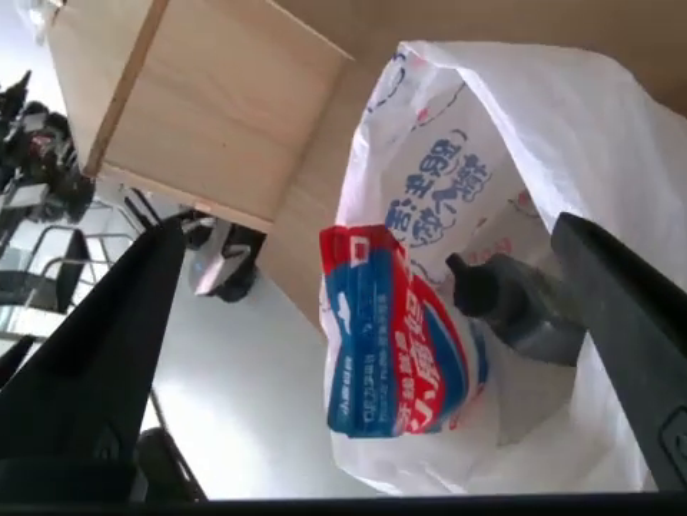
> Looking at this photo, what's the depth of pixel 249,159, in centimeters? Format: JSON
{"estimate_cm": 66.1}
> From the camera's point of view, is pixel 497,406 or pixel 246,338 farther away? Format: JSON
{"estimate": "pixel 246,338"}
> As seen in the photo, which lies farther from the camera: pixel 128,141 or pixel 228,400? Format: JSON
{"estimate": "pixel 228,400"}
